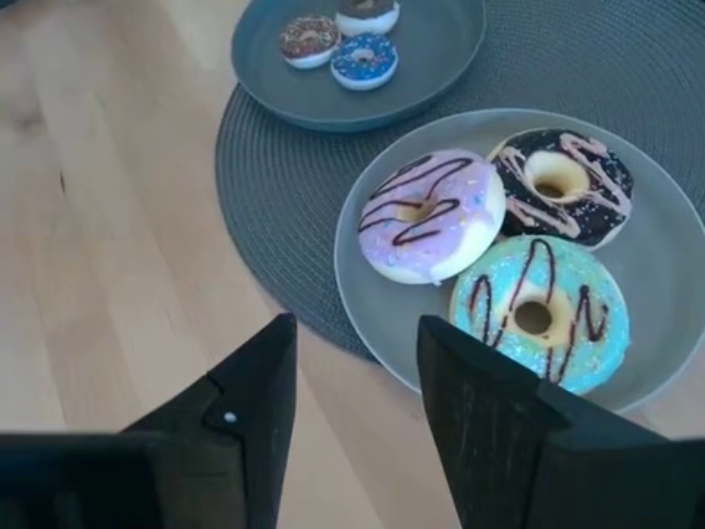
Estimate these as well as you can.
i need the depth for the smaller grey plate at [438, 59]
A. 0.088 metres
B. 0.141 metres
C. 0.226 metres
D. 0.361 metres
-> D.
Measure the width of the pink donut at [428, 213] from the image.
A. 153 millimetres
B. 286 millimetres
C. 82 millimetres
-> C.
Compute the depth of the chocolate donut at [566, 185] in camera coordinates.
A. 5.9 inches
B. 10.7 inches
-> B.
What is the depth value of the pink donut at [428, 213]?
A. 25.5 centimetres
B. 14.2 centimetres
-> A.
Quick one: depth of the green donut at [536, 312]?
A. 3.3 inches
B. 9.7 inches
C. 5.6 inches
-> B.
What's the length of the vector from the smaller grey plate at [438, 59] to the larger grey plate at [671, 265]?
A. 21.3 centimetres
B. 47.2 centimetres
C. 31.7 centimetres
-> A.
